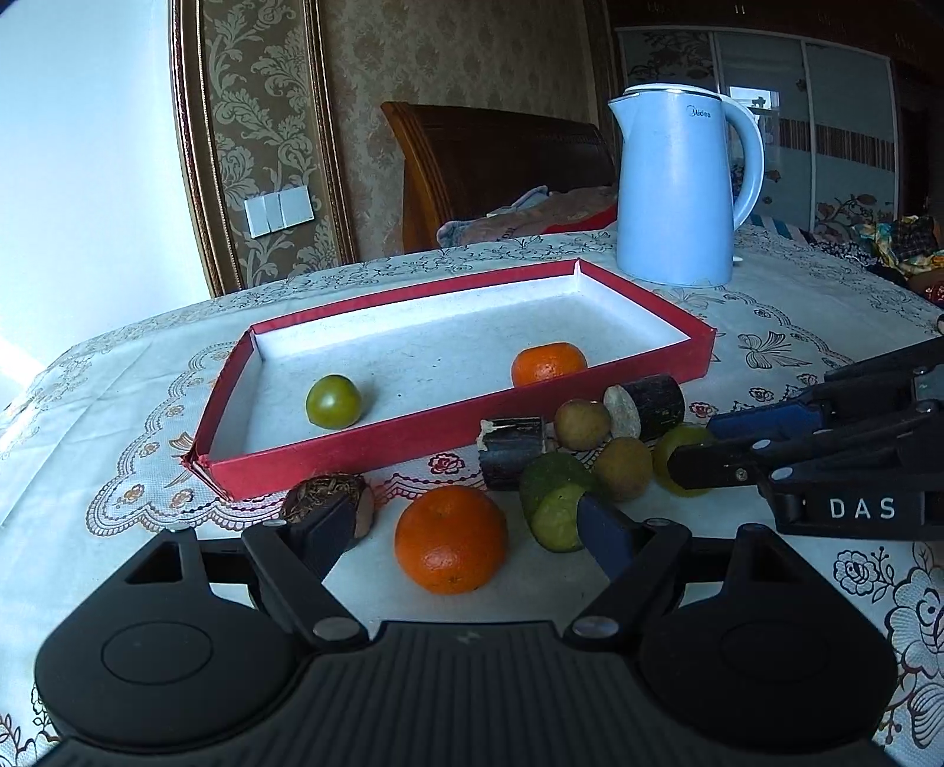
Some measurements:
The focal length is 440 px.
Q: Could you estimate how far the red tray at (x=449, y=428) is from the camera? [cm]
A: It's roughly 22.6 centimetres from the lens.
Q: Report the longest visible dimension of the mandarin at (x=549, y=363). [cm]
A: 4.3 centimetres or so.
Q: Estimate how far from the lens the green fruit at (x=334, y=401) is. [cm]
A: Roughly 24.8 centimetres from the viewpoint.
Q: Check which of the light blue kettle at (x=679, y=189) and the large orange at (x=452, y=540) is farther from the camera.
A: Farther: the light blue kettle
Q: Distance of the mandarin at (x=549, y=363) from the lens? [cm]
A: Maybe 24.4 centimetres.
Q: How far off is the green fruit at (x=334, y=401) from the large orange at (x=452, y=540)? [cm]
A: 13.1 centimetres
